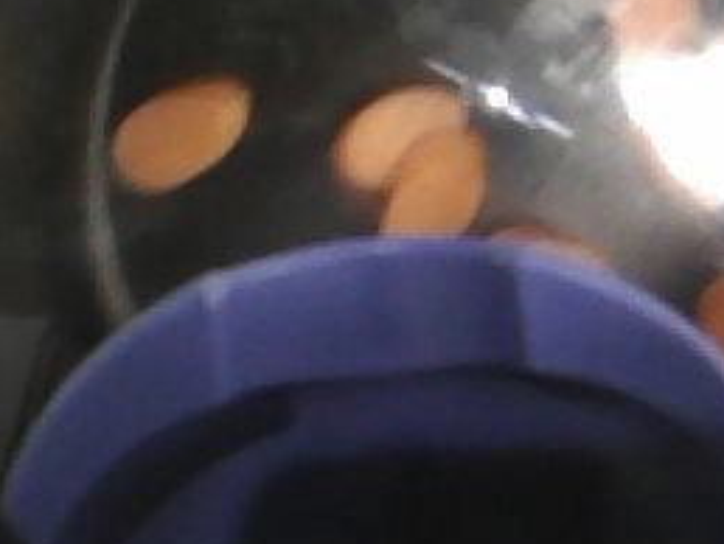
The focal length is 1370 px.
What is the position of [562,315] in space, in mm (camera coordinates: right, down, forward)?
(15, 3, 105)

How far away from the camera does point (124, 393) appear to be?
0.348 ft

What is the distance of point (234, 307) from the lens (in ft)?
0.340

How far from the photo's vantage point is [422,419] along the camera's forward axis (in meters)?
0.110

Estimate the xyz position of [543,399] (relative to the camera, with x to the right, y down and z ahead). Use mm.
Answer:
(14, 10, 109)

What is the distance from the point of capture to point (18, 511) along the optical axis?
108mm

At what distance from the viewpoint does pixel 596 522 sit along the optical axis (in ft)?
0.374

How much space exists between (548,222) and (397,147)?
0.034 m

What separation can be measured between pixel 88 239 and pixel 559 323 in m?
0.134

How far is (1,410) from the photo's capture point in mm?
115

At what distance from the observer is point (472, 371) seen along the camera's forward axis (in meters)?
0.107

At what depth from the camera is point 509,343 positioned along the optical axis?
0.346 ft

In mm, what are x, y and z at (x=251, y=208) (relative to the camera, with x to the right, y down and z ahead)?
(-21, -12, 264)

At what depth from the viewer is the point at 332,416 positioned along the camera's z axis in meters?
0.110
